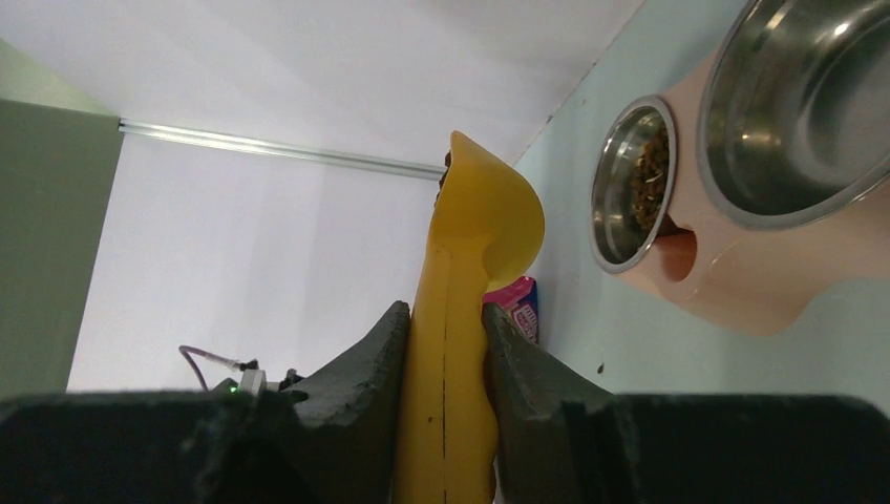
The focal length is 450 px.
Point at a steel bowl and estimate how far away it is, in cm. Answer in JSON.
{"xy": [622, 244], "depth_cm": 37.5}
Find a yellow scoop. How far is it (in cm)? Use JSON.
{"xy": [486, 226], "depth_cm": 16.7}
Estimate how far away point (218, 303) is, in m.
1.086
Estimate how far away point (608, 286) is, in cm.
46.5
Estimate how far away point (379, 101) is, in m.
0.849
